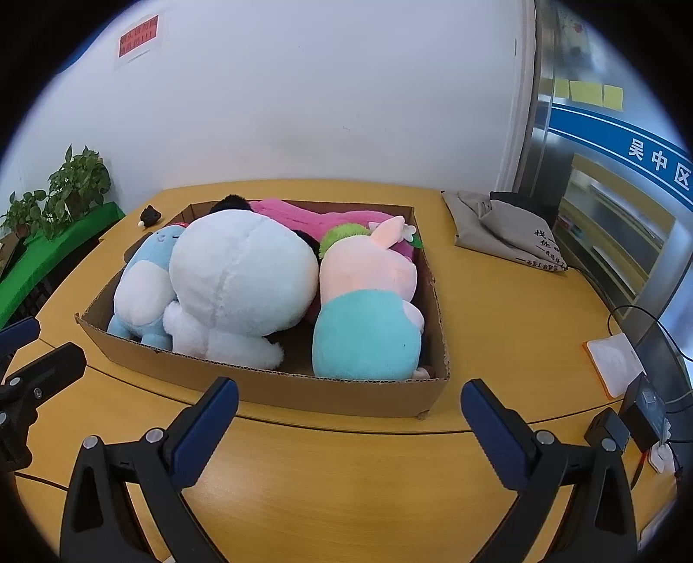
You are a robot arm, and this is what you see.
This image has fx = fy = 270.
> 1000mm — is the point at 534,269 closer than that to the camera? Return a boolean.
True
> Estimate, in the real 3D scene, the distance from the point at 338,253 to the point at 480,338. Give it in mm. No need to be exact.
239
> Please compute the straight-line distance between the point at 196,440 and the point at 399,463. Give it in mm. No need to be exact.
214
> Determine the distance from the point at 534,269 to the point at 496,416. Give it in mm. No need to be exact.
573
